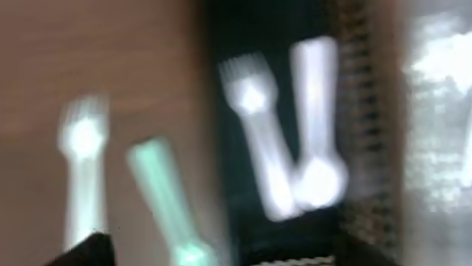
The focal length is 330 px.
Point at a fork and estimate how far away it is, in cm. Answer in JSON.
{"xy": [245, 74], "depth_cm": 31.3}
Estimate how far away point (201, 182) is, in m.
0.316
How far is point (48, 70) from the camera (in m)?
0.317
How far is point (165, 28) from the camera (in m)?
0.319
